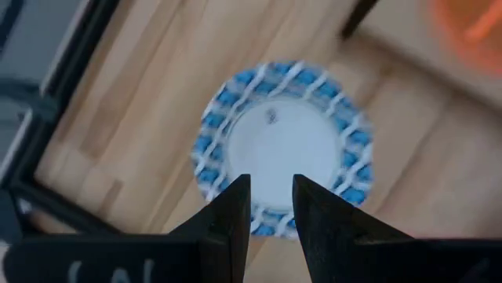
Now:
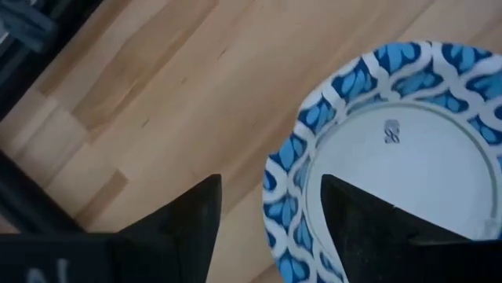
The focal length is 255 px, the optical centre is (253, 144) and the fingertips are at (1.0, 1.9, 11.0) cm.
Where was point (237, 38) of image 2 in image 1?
[165, 82]
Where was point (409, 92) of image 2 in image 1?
[265, 93]
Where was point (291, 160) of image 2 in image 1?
[203, 148]
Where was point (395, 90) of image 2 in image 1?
[257, 94]
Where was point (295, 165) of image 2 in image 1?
[207, 151]
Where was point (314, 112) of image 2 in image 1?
[209, 118]
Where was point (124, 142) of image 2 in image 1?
[115, 161]
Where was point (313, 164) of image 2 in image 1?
[228, 147]
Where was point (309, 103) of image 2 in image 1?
[205, 114]
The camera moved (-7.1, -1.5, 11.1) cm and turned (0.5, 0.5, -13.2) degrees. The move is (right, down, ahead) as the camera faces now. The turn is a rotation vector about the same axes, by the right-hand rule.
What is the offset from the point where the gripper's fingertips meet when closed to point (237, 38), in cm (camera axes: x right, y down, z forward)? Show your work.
In image 1: (165, 82)
Lens distortion: small
Without the rotation = (165, 82) rotated by (-0.5, -0.5, 13.2) degrees = (179, 65)
Shift in x = 179 − 237 = -58 px
Pixels from centre = 179 − 253 = -74 px
Depth = (focal length × move right − pixels from centre × move ahead) / shift = (255 × (-7.1) − (-74) × 11.1) / (-58) = (-1810.5 − (-821.4)) / (-58) = -989.1 / (-58) = 17.1 cm
Right of the camera = (x − centre x) × depth / focal length = (237 − 253) × 17.1 / 255 = -1.1 cm
Down from the camera = (y − centre y) × depth / focal length = (38 − 144) × 17.1 / 255 = -7.1 cm
Offset = (right, down, depth) − fingertips = (-1.1, -7.1, 17.1) − (1.0, 1.9, 11.0) = (-2.1, -9.0, 6.1) cm
Would the fingertips close on that exact spot? no
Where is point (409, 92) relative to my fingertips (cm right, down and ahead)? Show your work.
In image 1: (265, 93)
Lens distortion: small
Without the rotation = (265, 93) rotated by (-0.5, -0.5, 13.2) degrees = (274, 99)
Shift in x = 274 − 409 = -135 px
Pixels from centre = 274 − 253 = 21 px
Depth = (focal length × move right − pixels from centre × move ahead) / shift = (255 × (-7.1) − 21 × 11.1) / (-135) = (-1810.5 − 233.1) / (-135) = -2043.6 / (-135) = 15.1 cm
Right of the camera ≈ 9.4 cm
Down from the camera ≈ -3.1 cm
Offset = (right, down, depth) − fingertips = (9.4, -3.1, 15.1) − (1.0, 1.9, 11.0) = (8.4, -5.0, 4.1) cm
Would the fingertips close on that exact spot? no
